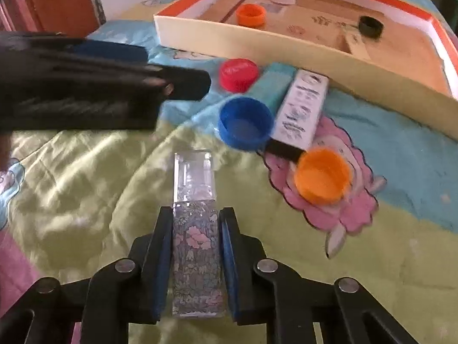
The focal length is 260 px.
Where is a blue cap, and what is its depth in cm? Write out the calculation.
Pixel: (245, 124)
Opposite edges: (219, 117), (272, 130)
Size in the image = sqrt((272 - 219)^2 + (130 - 117)^2) = 55 px
Actual size: about 2.9 cm
Depth = focal length * actual size / size in the image = 260 * 2.9 / 55 = 13.7 cm
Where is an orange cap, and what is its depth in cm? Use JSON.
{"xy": [321, 174], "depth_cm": 13.2}
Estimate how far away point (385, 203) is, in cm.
11.9
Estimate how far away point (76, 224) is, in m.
0.13
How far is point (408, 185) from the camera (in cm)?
12.3
